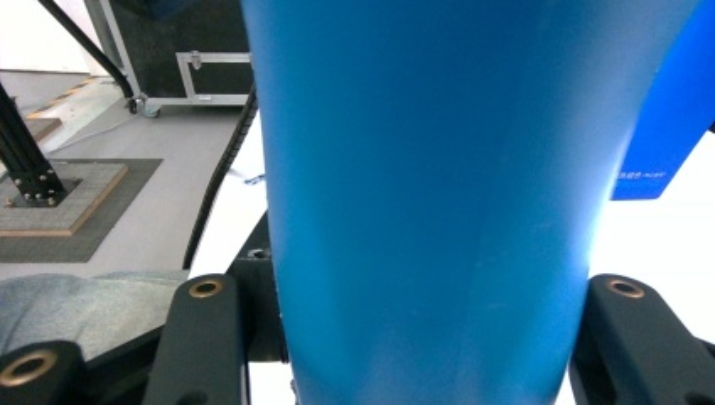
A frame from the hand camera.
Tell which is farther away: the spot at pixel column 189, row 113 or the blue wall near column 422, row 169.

the spot at pixel column 189, row 113

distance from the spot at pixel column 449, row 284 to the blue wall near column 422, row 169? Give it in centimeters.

approximately 1.7 cm

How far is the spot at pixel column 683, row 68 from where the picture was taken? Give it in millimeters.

approximately 246 mm

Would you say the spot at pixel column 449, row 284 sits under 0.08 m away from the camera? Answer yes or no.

yes

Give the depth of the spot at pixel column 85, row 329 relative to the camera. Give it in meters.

approximately 0.347 m

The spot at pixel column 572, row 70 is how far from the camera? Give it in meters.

approximately 0.038 m

